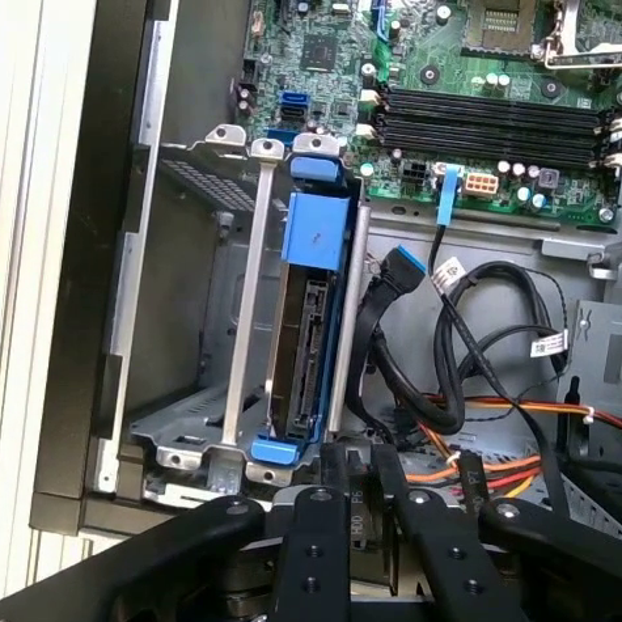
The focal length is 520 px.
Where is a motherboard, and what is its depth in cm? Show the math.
Pixel: (423, 85)
Opposite edges: (242, 72), (610, 119)
Apparent span = sqrt((610 - 242)**2 + (119 - 72)**2) = 371 px
True span ~ 22.7 cm
Depth = focal length * true span / apparent span = 520 * 22.7 / 371 = 31.8 cm
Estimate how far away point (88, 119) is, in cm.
18.1
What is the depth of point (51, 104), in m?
0.366
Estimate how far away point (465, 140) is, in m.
0.317
